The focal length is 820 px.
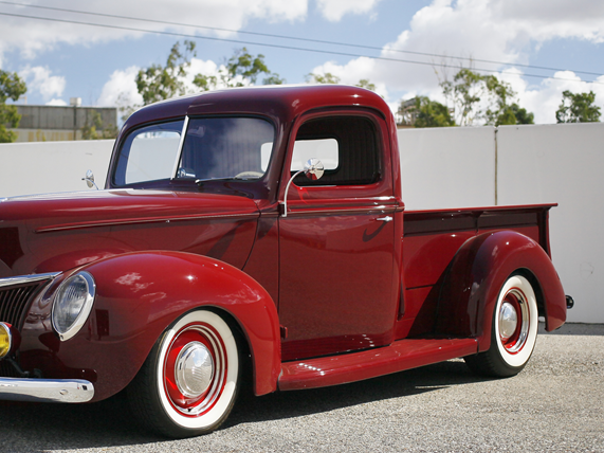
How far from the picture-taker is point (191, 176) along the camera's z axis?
5.10m

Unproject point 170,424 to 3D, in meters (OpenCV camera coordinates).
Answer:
(-0.65, 0.98, 3.99)

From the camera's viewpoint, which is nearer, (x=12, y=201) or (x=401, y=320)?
(x=12, y=201)

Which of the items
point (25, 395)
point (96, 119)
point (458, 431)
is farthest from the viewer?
point (96, 119)

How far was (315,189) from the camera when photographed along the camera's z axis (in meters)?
5.04

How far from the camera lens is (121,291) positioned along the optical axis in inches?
149

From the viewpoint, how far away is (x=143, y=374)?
389cm

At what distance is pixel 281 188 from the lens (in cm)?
486

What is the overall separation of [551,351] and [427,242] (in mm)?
2246

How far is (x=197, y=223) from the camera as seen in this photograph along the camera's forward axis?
4.50 metres

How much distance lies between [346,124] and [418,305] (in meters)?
1.38

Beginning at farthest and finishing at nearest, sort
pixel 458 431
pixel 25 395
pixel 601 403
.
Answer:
1. pixel 601 403
2. pixel 458 431
3. pixel 25 395

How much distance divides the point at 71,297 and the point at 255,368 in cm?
106

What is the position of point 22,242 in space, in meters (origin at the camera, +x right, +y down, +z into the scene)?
(-1.40, 0.08, 4.03)

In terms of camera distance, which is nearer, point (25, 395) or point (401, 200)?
point (25, 395)

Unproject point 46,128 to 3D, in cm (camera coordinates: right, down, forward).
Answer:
(-1983, -761, 6260)

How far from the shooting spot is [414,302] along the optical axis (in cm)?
579

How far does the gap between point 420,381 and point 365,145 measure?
1806mm

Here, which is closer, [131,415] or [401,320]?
[131,415]

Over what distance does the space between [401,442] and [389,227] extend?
5.50 ft

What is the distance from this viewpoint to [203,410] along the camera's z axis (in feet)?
13.7

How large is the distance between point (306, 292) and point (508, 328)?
2038 mm

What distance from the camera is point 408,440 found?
4151 mm
